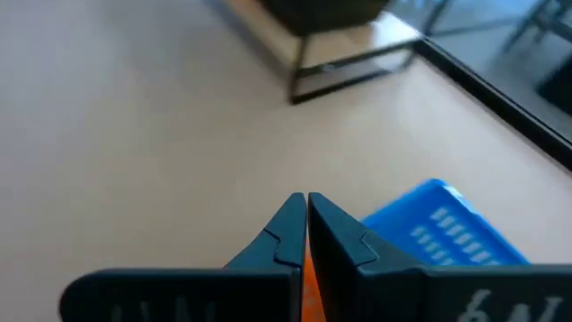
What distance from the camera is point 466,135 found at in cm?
31.5

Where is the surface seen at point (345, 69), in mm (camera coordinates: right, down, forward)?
(72, -111, 353)

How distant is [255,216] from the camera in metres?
0.223

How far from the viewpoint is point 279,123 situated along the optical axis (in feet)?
0.952

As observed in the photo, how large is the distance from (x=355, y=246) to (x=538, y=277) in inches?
1.39

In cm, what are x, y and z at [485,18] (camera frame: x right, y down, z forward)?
(169.1, -120.4, 245.2)

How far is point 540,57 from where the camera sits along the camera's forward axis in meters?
2.118

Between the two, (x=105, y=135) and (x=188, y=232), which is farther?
(x=105, y=135)

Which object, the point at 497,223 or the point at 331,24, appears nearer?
the point at 497,223

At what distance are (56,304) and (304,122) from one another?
233 mm

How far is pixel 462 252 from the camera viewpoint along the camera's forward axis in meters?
0.183

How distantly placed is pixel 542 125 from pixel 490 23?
107.25 inches

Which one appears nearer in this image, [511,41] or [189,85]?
[189,85]

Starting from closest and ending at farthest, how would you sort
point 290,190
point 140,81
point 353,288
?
point 353,288
point 290,190
point 140,81

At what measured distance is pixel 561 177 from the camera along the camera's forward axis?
11.52 inches

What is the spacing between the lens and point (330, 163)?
0.266 m

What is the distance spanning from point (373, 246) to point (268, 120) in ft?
0.770

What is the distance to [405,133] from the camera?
30.5cm

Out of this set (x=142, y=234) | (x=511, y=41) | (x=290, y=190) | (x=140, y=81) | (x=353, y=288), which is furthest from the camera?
(x=511, y=41)

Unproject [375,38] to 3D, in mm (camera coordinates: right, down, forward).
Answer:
(101, -140, 333)

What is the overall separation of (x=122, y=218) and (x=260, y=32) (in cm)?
22.7

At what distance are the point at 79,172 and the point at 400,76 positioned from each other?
36.1cm

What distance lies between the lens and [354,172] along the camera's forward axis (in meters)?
0.262
